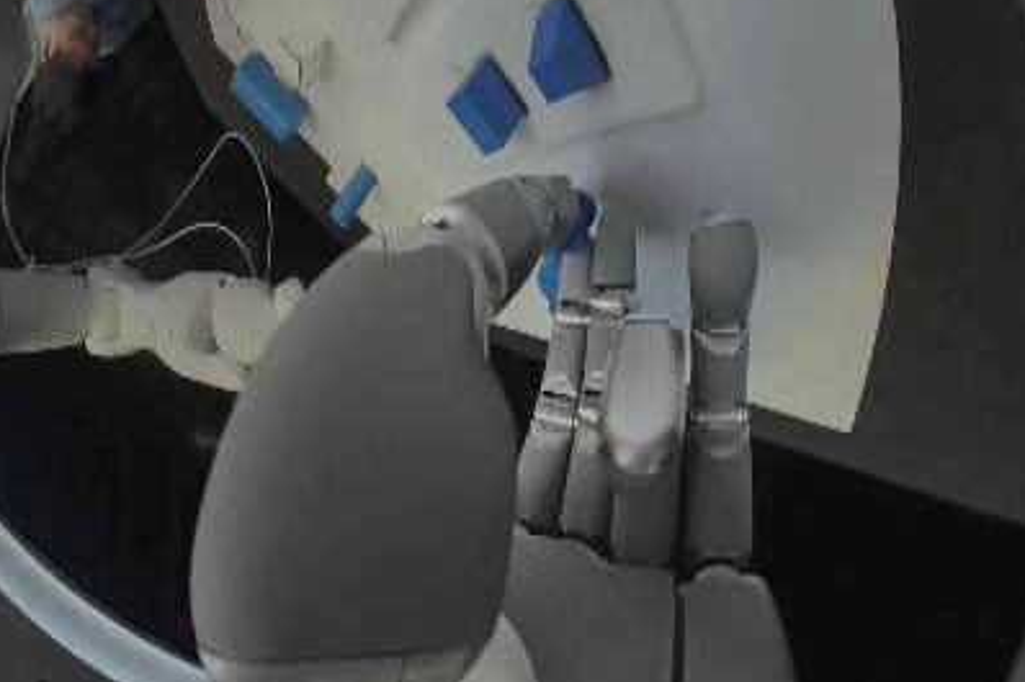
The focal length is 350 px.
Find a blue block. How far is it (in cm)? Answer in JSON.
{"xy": [567, 57], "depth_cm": 7.6}
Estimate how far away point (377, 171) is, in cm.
24.6
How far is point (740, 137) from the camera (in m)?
0.080
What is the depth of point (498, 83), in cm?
10.6
